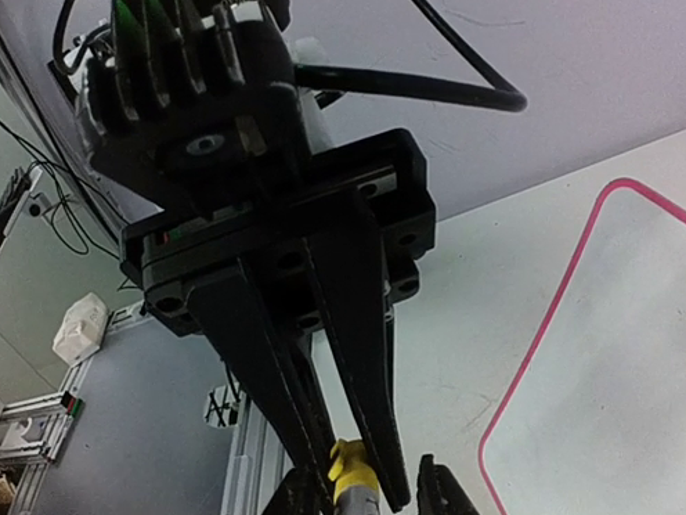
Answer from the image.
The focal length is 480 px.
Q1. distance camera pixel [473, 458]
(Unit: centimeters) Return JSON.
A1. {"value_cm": 42.7}

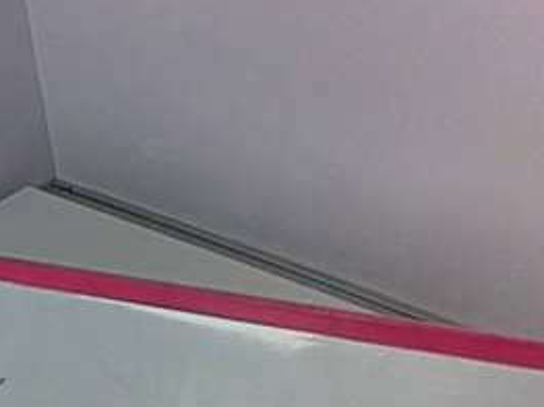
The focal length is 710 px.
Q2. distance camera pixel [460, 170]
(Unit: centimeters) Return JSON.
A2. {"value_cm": 54.1}

